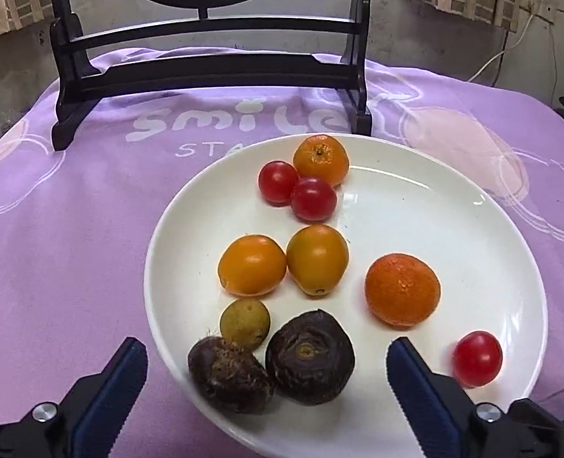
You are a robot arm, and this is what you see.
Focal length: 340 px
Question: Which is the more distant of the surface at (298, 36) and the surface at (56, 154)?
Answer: surface at (298, 36)

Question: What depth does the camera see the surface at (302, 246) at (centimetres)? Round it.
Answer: 19

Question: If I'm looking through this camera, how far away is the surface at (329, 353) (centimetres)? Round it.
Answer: 15

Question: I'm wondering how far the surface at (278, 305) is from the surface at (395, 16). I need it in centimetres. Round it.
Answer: 98

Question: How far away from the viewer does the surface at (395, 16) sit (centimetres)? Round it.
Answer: 83

